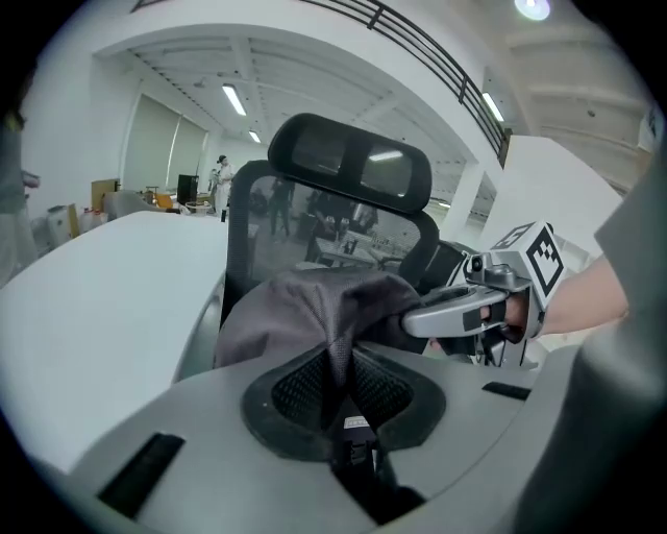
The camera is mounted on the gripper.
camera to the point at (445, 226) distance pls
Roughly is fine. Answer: around 204 cm
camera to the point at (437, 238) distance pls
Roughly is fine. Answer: around 35 cm
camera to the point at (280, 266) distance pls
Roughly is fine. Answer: around 37 cm
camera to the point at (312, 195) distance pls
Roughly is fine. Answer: around 35 cm
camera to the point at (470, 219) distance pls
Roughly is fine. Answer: around 406 cm
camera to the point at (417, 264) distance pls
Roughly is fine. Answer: around 37 cm
